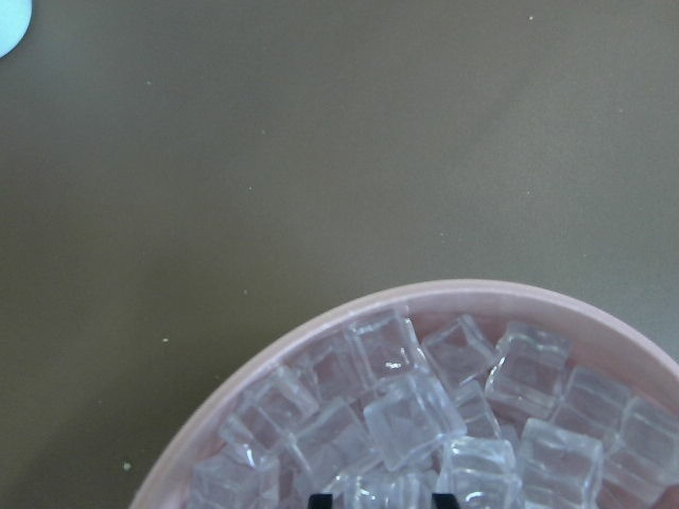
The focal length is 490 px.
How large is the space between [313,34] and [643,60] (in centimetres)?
18.9

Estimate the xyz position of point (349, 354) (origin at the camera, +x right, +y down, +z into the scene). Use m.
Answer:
(0.003, 0.034, 0.166)

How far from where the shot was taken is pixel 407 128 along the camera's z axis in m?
0.25

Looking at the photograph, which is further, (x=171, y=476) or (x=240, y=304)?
(x=240, y=304)

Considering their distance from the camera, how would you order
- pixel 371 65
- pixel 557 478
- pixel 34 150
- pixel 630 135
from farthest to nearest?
pixel 630 135, pixel 371 65, pixel 34 150, pixel 557 478

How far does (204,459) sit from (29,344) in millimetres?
99

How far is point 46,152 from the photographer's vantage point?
0.694 ft

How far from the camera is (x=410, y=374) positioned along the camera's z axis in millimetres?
164

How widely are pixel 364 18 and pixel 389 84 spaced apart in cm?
3.6

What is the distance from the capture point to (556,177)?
25.9 cm

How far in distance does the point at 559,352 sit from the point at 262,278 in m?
0.13

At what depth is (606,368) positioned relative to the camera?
0.17m

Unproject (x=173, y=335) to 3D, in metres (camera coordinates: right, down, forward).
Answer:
(-0.073, 0.036, 0.214)

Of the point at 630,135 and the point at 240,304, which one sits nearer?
the point at 240,304

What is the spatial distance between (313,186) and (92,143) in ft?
0.33

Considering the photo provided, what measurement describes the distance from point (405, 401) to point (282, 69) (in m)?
0.16

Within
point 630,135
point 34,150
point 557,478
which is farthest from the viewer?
point 630,135

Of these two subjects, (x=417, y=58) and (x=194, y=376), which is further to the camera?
(x=417, y=58)

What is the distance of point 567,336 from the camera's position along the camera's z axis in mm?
164

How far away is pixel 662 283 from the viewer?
266 millimetres

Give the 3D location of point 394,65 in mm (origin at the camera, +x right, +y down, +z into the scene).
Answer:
(27, -95, 248)

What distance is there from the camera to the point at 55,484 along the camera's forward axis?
20.0 cm

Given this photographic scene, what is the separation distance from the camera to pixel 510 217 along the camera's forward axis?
0.25m
